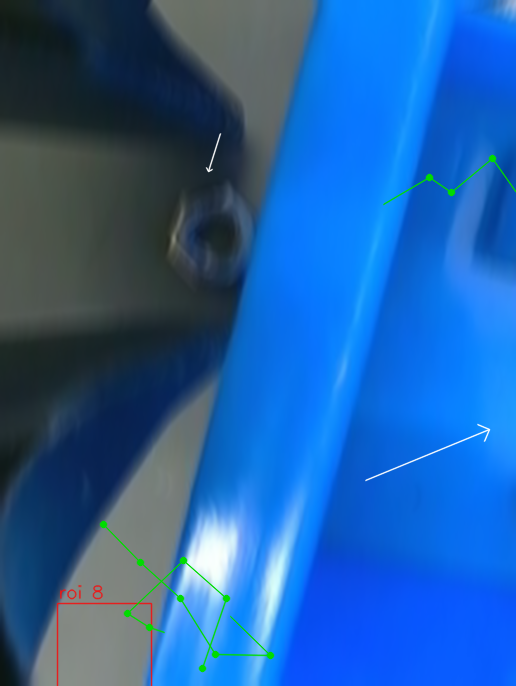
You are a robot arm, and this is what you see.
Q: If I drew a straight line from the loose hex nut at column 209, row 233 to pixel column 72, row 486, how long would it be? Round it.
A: Looks like 0.08 m.
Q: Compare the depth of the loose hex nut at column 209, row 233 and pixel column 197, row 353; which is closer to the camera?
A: Pixel column 197, row 353, by the look of it.
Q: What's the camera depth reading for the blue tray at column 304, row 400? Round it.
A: It's about 0.07 m away.
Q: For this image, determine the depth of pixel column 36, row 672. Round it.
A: 0.17 m or so.
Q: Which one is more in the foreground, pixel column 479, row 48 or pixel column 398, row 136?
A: It's pixel column 398, row 136.
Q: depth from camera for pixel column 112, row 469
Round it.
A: About 0.10 m from the camera.
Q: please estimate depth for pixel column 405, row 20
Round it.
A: 0.07 m from the camera.
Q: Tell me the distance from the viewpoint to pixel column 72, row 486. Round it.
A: Pixel column 72, row 486 sits about 0.08 m away.
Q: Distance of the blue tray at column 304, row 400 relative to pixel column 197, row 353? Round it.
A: Around 0.05 m.
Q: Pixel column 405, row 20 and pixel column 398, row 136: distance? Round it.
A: About 0.01 m.
